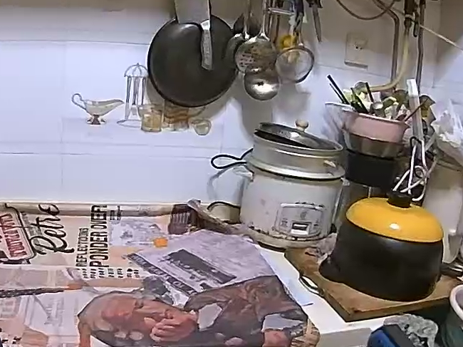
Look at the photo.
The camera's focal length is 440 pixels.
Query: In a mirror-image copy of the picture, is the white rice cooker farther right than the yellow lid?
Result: yes
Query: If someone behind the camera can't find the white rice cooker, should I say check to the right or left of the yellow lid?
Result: left
